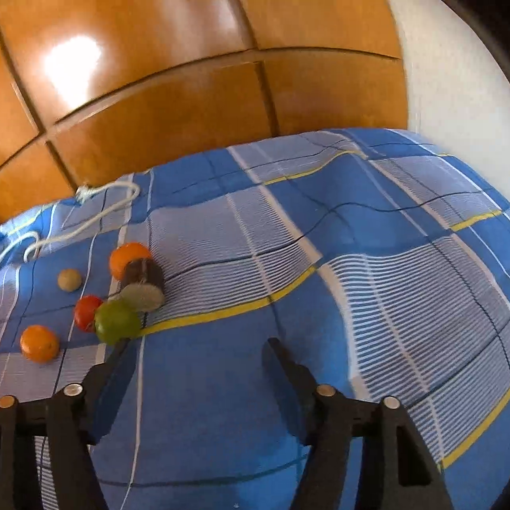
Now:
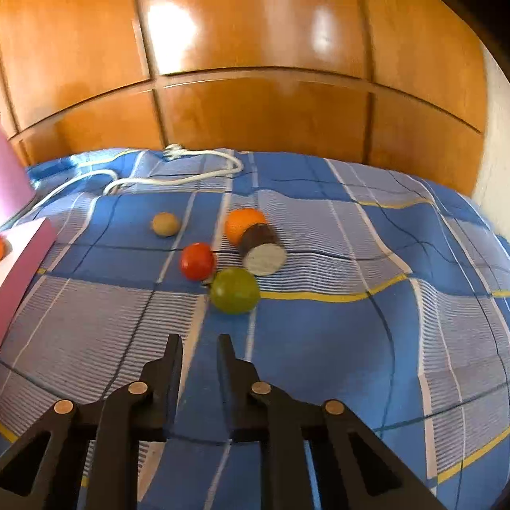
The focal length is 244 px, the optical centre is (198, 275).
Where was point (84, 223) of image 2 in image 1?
[14, 295]
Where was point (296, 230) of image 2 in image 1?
[187, 245]
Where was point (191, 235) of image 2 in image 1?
[94, 282]
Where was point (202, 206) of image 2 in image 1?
[100, 250]
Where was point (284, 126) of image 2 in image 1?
[178, 130]
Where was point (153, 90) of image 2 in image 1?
[48, 142]
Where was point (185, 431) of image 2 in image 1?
[99, 473]
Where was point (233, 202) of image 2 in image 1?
[127, 235]
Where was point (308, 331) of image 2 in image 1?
[197, 361]
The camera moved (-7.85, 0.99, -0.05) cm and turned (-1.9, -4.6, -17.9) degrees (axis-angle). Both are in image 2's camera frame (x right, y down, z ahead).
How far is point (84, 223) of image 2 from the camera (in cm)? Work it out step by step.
Same point in image 1: (14, 295)
Lens distortion: too large to triangulate
Estimated depth ≈ 28.6 cm
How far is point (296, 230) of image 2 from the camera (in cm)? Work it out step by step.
Same point in image 1: (187, 245)
Lens distortion: too large to triangulate
Estimated depth ≈ 22.5 cm
